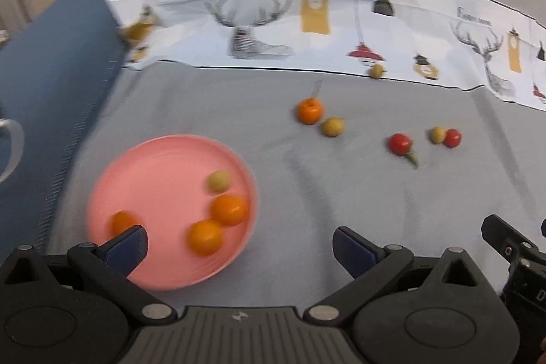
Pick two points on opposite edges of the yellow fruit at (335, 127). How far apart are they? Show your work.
Actual span ≈ 3.6 cm
Endpoints: (321, 127), (345, 127)
Span in the image = 345 - 321 = 24 px
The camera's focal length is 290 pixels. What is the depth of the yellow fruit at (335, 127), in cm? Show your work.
Depth = focal length * actual span / span in the image = 290 * 3.6 / 24 = 43.5 cm
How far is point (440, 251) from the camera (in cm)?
28.3
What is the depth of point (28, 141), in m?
0.27
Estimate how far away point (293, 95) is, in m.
0.46
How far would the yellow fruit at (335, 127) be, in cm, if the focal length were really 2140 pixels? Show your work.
Depth = focal length * actual span / span in the image = 2140 * 3.6 / 24 = 321.0 cm
